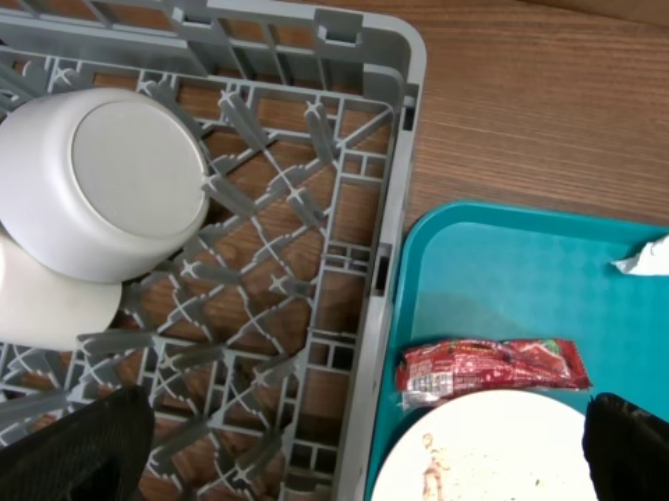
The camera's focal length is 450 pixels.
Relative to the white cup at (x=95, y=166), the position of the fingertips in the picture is lower.
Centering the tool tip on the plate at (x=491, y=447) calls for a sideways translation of 8 cm to the right.
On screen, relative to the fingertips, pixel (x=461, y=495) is lower.
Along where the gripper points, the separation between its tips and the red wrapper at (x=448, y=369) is 18 cm.
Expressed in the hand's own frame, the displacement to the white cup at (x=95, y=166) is 14 cm to the left, 1 cm up and 16 cm forward.
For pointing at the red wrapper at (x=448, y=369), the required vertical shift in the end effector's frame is down.
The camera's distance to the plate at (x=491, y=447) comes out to 32 cm.
